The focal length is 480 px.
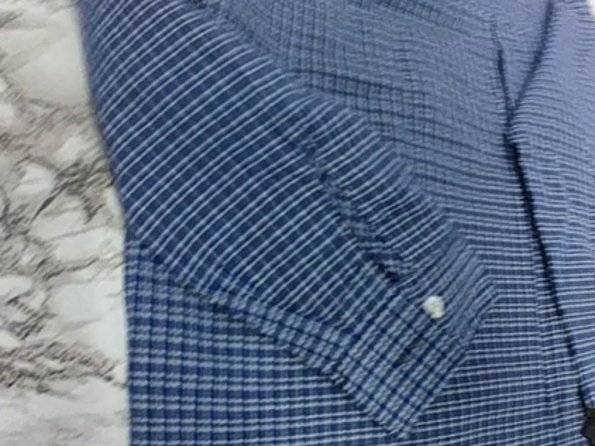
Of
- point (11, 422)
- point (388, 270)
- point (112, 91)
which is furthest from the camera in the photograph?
point (388, 270)

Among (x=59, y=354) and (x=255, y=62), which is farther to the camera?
(x=255, y=62)

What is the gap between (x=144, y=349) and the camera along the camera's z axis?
0.619 ft

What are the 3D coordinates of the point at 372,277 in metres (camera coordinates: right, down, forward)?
(0.035, 0.025, 0.221)

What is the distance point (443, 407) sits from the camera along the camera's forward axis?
22.9 cm

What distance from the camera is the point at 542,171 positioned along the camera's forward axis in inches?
11.77

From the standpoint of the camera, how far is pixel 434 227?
0.785ft

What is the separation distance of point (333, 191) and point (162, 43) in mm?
105

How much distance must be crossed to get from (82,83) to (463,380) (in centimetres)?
25.7

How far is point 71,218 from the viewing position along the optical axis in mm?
204

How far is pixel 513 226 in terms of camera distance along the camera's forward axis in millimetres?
285

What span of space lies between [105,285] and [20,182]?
65 mm

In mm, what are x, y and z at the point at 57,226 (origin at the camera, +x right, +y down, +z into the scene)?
(-111, 1, 201)

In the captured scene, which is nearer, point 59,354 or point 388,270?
point 59,354

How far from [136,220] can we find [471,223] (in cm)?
19.1

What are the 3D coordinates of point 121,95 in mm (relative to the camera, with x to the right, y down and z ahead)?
(-80, -58, 202)

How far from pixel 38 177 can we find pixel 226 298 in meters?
0.107

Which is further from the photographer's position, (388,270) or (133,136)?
(388,270)

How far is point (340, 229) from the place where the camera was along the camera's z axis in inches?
8.64

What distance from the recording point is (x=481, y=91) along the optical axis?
319 millimetres

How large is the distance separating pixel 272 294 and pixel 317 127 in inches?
3.09

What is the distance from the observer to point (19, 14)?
0.225 meters

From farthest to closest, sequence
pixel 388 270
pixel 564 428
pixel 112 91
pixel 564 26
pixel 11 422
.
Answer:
pixel 564 26, pixel 564 428, pixel 388 270, pixel 112 91, pixel 11 422
